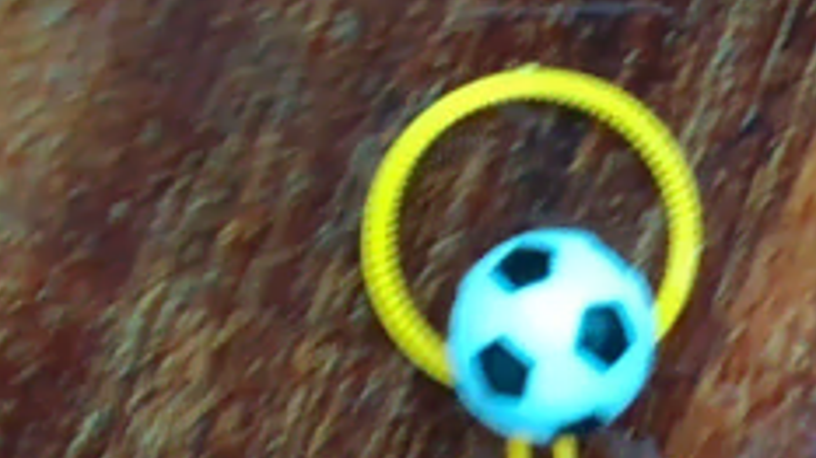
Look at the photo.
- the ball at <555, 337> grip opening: 3.5 cm
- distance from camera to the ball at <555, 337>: 25.3 cm
